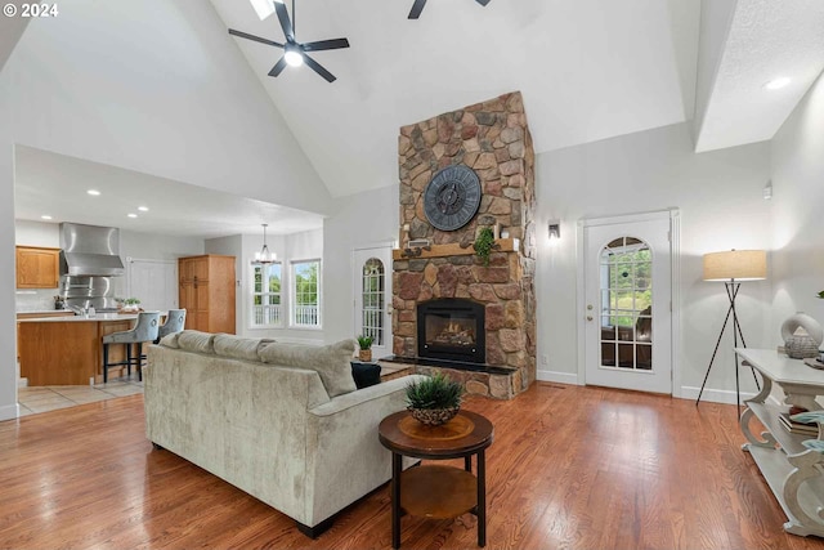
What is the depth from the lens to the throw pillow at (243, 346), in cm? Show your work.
Opposite edges: (215, 335), (273, 341)
Actual size across the line of sight ≈ 36.3 cm
Size in the image = √((273 - 215)² + (341 - 335)²) = 58 px
Focal length ≈ 380 px
Distance = focal length × actual size / size in the image = 380 × 36.3 / 58 = 237.8 cm
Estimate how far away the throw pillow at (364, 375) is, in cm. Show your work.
Opposite edges: (351, 374), (381, 374)
Actual size across the line of sight ≈ 18.1 cm
Size in the image = 381 - 351 = 30 px
Distance = focal length × actual size / size in the image = 380 × 18.1 / 30 = 229.3 cm
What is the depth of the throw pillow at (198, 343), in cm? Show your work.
Opposite edges: (177, 339), (213, 343)
Actual size across the line of sight ≈ 25.1 cm
Size in the image = √((213 - 177)² + (343 - 339)²) = 36 px
Distance = focal length × actual size / size in the image = 380 × 25.1 / 36 = 264.9 cm
